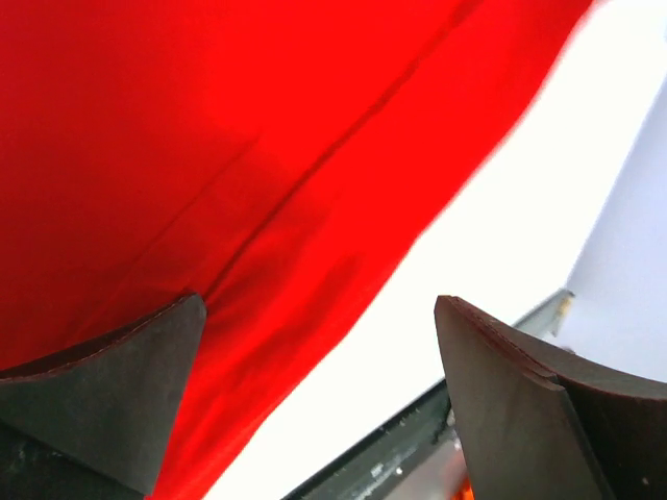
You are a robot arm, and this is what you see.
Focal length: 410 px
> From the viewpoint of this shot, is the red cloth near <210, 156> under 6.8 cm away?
no
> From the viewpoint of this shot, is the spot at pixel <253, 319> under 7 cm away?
no
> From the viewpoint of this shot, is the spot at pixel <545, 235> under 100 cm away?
yes
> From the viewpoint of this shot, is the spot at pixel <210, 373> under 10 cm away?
no
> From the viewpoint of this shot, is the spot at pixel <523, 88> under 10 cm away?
no
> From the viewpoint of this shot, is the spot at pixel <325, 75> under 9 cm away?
no
